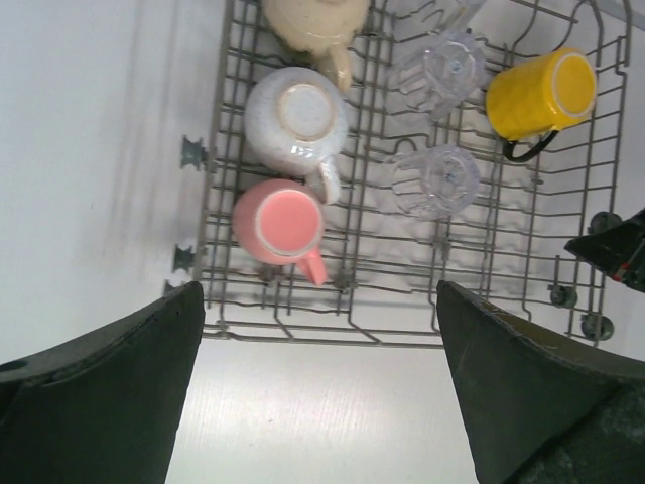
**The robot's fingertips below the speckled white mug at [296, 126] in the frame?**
yes

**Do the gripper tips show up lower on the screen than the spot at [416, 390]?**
no

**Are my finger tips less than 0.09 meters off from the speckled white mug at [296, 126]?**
no

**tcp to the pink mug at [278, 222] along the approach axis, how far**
approximately 0.14 meters

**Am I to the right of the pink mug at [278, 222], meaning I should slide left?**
yes

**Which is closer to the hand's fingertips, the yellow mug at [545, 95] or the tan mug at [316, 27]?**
the tan mug

